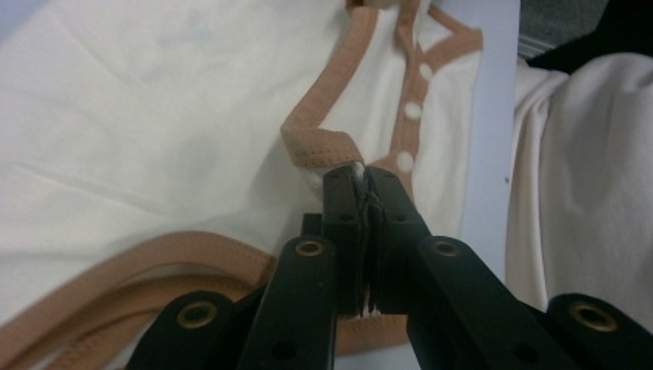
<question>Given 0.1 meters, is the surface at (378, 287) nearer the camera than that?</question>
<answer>Yes.</answer>
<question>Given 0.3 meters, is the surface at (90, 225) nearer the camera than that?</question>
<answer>Yes.</answer>
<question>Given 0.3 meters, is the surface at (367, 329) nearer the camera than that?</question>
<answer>Yes.</answer>
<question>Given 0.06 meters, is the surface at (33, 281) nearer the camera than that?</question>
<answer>No.</answer>
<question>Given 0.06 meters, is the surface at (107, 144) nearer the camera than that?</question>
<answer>No.</answer>
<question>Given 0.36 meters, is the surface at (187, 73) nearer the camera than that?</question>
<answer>Yes.</answer>
